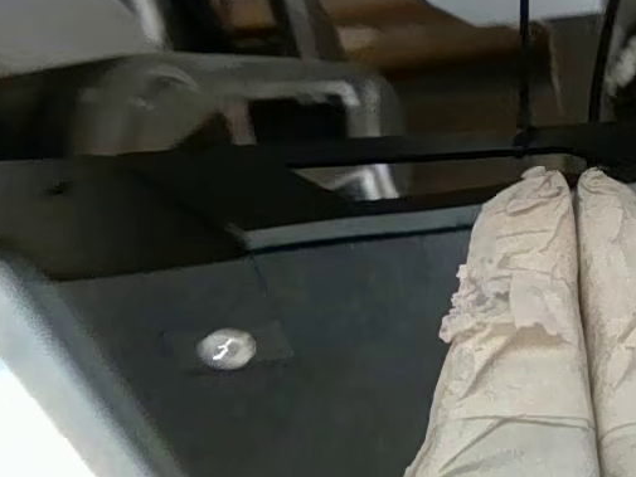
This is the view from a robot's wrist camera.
Where along the depth axis is pixel (108, 258), counting from the camera? -> ~20.7 centimetres
Say the depth of pixel (271, 398). -> ~22.1 centimetres
Depth to pixel (131, 171), please. -> ~22.1 centimetres
